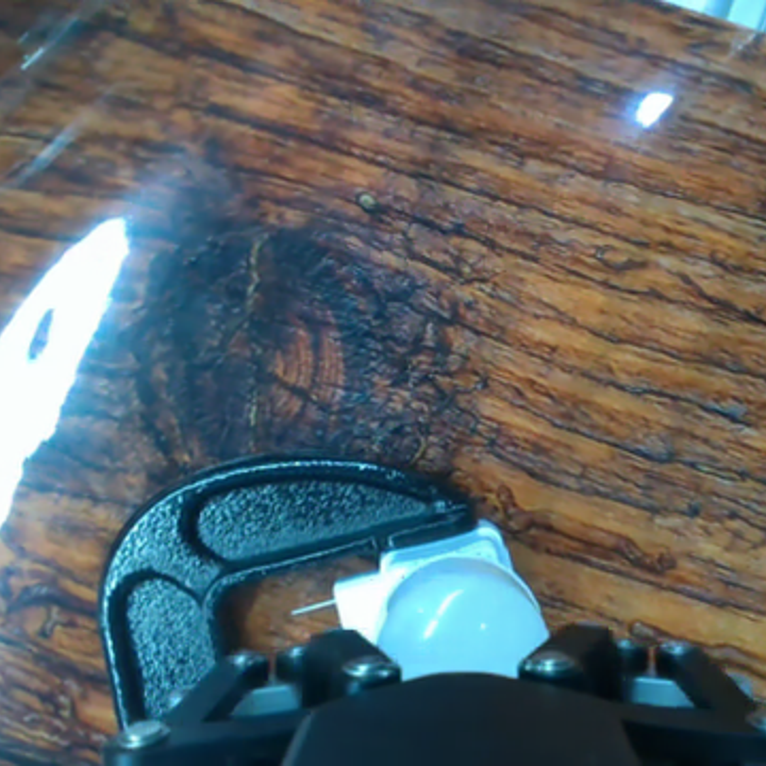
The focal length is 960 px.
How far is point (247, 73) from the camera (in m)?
0.358
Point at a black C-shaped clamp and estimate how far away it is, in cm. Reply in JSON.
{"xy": [267, 518], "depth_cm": 34.4}
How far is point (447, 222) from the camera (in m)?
0.363
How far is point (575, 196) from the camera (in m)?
0.365
